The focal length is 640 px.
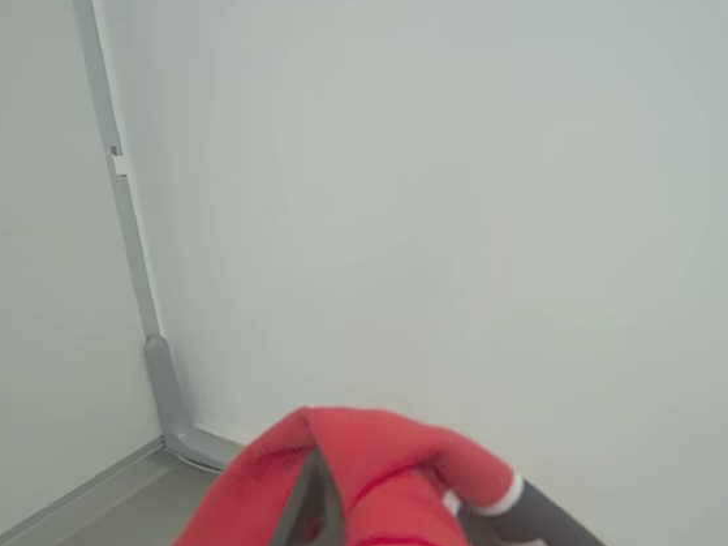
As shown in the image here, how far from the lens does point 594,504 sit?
704 mm

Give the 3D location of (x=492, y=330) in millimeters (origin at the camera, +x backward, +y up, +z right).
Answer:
(-717, -63, 141)

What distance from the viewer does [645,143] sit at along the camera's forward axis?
1.946ft

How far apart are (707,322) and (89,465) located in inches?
32.18

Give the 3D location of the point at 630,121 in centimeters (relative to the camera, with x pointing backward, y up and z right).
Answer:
(-59.4, 12.7, 22.8)

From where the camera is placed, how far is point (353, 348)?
831mm

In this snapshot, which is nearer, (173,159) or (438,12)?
(438,12)

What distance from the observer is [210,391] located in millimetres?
1014

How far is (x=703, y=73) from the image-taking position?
558 mm

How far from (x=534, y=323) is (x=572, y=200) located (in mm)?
132

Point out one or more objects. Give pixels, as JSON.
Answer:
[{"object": "hanging jersey", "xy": [397, 493]}]

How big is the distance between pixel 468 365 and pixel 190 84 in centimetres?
48.4

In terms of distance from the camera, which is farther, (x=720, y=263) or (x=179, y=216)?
(x=179, y=216)

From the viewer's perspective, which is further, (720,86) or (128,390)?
(128,390)

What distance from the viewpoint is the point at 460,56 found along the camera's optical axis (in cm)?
66.0

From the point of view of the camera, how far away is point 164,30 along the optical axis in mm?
844

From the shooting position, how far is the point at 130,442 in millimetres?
965

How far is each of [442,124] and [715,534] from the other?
51.0 cm
